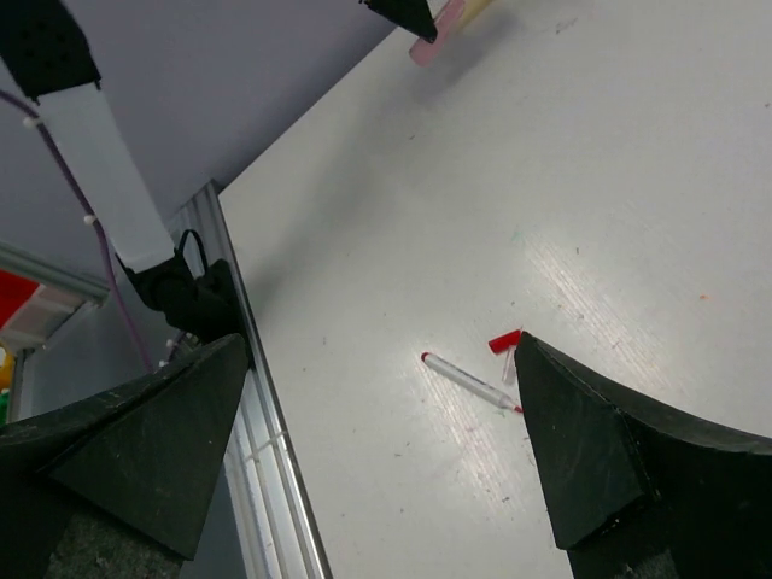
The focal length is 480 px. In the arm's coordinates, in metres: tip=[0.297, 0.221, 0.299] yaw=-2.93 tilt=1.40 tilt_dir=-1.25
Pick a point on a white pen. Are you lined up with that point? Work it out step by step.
White pen: at (499, 398)
Spot straight below the gripper: (576, 463)
Gap right in the image ≈ -0.055 m
Gap up in the image ≈ 0.057 m
Image right, in the arm's axes = (cos(yaw), sin(yaw)) = (cos(-2.93), sin(-2.93)) = (-0.978, -0.210)
Image up, in the arm's axes = (-sin(yaw), cos(yaw)) = (0.210, -0.978)
Move = gap right · image right + gap up · image up = -0.055 · (-0.978, -0.210) + 0.057 · (0.210, -0.978) = (0.066, -0.044) m
New position = tip + move = (0.297, 0.221) + (0.066, -0.044) = (0.363, 0.177) m
Length of the move = √(0.066² + (-0.044)²) = 0.079 m
Lined up (within 0.02 m)? 0.079 ≥ 0.02, so no
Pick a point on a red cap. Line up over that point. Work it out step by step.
Red cap: at (499, 344)
Spot straight below the gripper: (576, 463)
Gap right in the image ≈ -0.050 m
Gap up in the image ≈ 0.107 m
Image right, in the arm's axes = (cos(yaw), sin(yaw)) = (cos(-2.93), sin(-2.93)) = (-0.978, -0.210)
Image up, in the arm's axes = (-sin(yaw), cos(yaw)) = (0.210, -0.978)
Move = gap right · image right + gap up · image up = -0.050 · (-0.978, -0.210) + 0.107 · (0.210, -0.978) = (0.071, -0.094) m
New position = tip + move = (0.297, 0.221) + (0.071, -0.094) = (0.368, 0.127) m
Length of the move = √(0.071² + (-0.094)²) = 0.118 m
Lined up before moving (within 0.02 m)? 0.118 ≥ 0.02, so no
